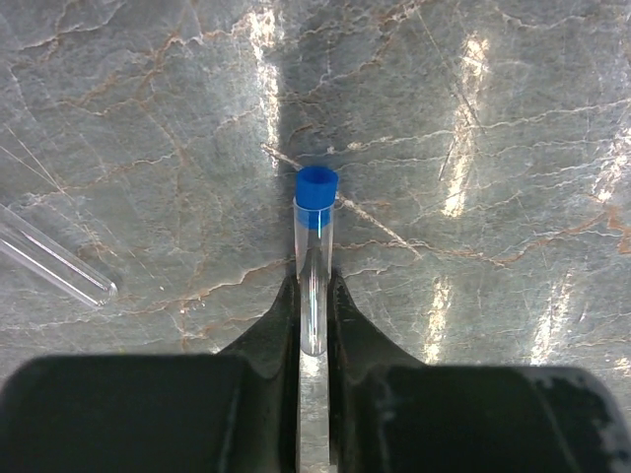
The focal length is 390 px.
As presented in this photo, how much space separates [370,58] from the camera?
0.336 feet

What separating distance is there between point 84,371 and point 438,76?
104mm

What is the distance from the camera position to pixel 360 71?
104 millimetres

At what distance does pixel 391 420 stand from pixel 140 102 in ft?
0.377

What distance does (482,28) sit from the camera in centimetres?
9.6

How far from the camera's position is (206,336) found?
0.575ft

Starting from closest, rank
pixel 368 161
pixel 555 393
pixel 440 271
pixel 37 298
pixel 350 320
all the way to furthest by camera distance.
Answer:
pixel 555 393, pixel 350 320, pixel 368 161, pixel 440 271, pixel 37 298

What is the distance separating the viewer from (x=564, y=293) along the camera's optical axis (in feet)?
0.483

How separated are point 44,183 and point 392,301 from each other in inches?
5.25

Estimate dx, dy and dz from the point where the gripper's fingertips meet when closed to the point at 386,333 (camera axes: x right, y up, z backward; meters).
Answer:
(0.030, -0.023, -0.017)

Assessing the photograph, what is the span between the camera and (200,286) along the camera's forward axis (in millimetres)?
156

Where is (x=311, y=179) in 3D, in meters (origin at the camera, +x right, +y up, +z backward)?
(-0.003, 0.018, -0.117)

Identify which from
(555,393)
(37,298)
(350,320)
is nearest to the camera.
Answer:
(555,393)

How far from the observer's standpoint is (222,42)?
10.2cm

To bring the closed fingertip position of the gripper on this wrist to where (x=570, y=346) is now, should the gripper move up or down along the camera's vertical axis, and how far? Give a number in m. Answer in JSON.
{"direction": "down", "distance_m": 0.028}

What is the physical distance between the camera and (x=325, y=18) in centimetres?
9.7

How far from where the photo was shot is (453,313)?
157 millimetres

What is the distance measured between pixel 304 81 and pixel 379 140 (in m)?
0.028

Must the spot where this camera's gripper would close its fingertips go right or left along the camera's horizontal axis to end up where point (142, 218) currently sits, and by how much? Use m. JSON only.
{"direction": "left", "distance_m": 0.062}

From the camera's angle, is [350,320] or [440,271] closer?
[350,320]

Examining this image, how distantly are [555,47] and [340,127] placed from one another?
59 mm

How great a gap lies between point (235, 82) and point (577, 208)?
0.114m

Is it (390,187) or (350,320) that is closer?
(350,320)

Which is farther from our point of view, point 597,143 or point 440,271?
point 440,271

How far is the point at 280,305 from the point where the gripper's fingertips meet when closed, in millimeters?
39

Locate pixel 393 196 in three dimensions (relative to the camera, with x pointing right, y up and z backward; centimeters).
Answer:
(2.4, 1.4, -12.7)

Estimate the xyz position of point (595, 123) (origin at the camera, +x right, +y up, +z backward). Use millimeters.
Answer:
(78, 33, -109)
